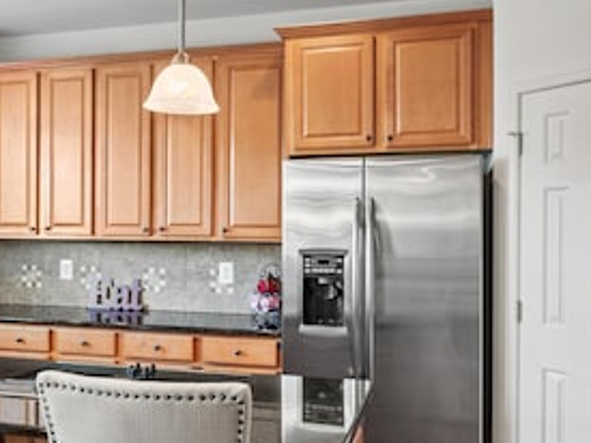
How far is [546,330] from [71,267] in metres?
2.94

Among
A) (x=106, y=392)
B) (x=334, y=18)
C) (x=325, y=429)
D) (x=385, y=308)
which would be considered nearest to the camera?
(x=106, y=392)

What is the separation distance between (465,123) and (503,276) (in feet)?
2.48

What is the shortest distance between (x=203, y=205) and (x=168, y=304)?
768 millimetres

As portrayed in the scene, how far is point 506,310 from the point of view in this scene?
12.3 feet

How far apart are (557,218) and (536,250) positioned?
0.17 m

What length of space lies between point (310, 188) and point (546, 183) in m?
1.07

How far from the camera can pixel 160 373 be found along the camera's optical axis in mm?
2602

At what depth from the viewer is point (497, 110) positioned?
3885 millimetres

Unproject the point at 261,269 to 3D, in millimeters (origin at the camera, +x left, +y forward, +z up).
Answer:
(211, 4788, -291)

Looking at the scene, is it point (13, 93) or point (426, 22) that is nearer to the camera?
point (426, 22)

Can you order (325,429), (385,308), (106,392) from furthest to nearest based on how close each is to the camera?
(385,308)
(325,429)
(106,392)

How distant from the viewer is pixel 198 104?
7.91 ft

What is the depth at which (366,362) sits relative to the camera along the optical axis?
152 inches

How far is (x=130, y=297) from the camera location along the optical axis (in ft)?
16.2

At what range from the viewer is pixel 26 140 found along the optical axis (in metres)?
4.81

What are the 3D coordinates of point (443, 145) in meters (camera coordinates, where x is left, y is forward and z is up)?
(-0.70, 4.01, 0.36)

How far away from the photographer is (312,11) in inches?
186

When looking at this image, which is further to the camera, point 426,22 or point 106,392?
point 426,22

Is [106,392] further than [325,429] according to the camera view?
No

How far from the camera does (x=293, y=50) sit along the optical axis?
166 inches

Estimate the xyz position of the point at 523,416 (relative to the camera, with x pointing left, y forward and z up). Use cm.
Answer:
(-100, 364, -87)

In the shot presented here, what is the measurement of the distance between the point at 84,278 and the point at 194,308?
770 mm
